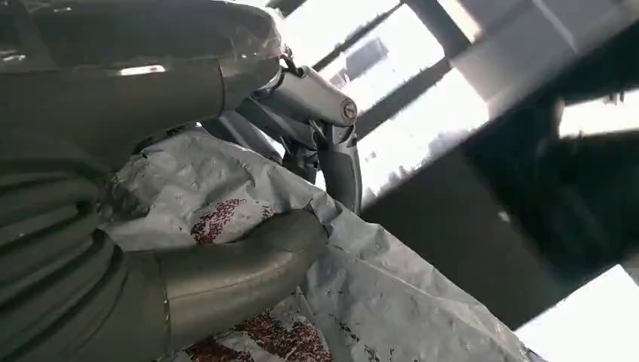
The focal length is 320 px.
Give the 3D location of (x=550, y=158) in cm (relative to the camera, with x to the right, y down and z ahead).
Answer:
(16.7, -1.8, 23.7)

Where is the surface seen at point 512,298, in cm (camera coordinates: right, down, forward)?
(14.2, 8.8, 24.3)

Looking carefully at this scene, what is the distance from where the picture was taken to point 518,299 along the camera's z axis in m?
0.242

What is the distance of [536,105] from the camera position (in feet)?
0.788

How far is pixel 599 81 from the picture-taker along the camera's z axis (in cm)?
23.2

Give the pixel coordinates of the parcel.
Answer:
(377,295)

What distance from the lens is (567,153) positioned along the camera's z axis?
235 millimetres

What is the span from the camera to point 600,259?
232 millimetres

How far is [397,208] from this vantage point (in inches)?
10.19

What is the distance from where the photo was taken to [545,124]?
0.783 ft

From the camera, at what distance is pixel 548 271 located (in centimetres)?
23.8
